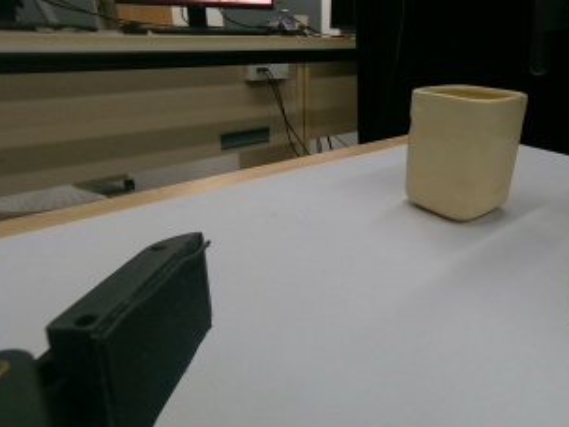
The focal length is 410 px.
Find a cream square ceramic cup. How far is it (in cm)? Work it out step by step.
Position in the image: (465, 148)
Edges: (409, 146), (515, 159)
Apparent span = √((515 − 409)² + (159 − 146)²) = 107 px
Physical span ≈ 9.4 cm
Distance from the camera = focal length × physical span ÷ apparent span = 410 × 9.4 ÷ 107 = 36.0 cm
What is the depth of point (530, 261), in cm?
30.5
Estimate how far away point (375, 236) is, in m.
0.34
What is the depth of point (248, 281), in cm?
27.0
